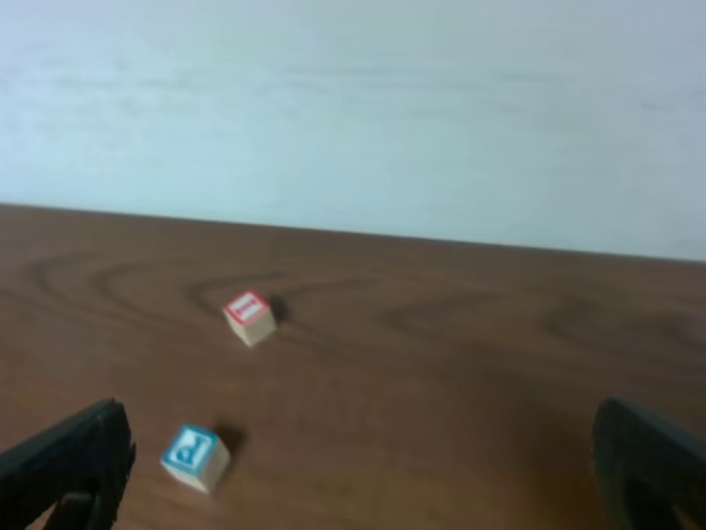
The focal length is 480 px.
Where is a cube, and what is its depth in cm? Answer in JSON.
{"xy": [197, 457], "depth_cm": 31.7}
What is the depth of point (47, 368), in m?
0.421
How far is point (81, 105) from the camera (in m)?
0.530
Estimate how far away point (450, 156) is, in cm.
44.0
